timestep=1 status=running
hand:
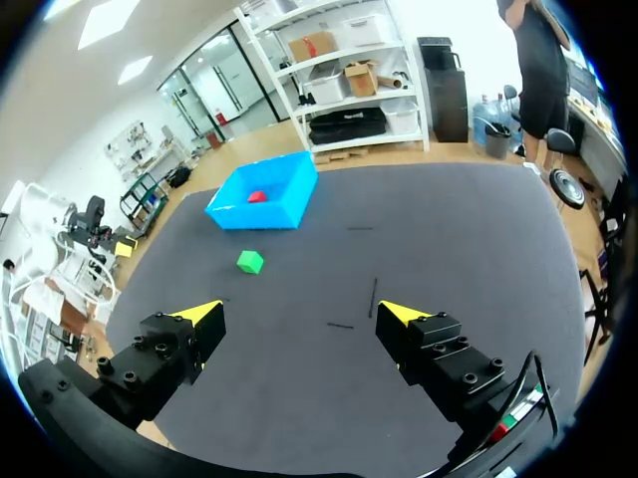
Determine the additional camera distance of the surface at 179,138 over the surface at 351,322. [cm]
Roughly 343.2 cm farther from the camera.
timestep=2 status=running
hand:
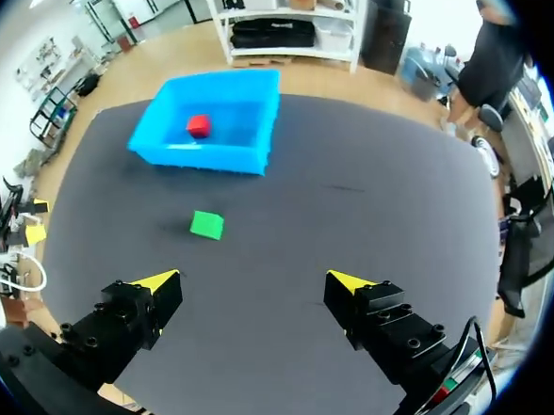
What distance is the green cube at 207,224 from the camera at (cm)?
Approximately 24.3 cm.
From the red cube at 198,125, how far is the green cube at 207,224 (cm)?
Roughly 16.9 cm in a straight line.
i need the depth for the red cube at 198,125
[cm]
It's about 29.1 cm away.
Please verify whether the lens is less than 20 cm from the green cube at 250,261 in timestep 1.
no
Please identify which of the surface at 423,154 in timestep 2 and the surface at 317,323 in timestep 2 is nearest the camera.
The nearer one is the surface at 317,323 in timestep 2.
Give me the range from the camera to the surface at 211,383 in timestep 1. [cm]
24.6 cm, roughly.
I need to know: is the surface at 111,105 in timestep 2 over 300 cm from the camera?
no
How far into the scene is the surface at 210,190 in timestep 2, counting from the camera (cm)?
It's about 28.9 cm away.
